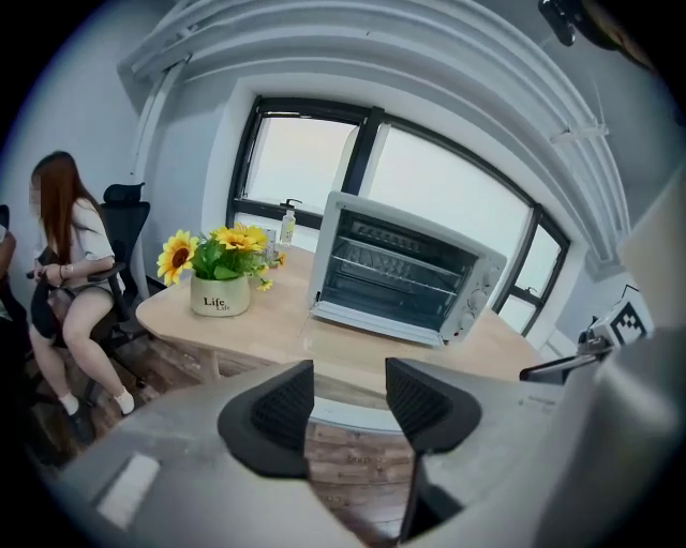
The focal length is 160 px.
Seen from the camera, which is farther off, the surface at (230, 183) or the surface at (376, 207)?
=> the surface at (230, 183)
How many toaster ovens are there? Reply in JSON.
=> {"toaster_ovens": 1}
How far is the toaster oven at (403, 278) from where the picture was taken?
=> 33.0 cm
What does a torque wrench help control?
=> How tightly a bolt is turned
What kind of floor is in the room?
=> The floor looks like brown wood planks.
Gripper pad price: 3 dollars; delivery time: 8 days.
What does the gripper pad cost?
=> The gripper pad costs 3 dollars.
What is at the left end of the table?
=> It is a white pot of yellow sunflowers with green leaves.
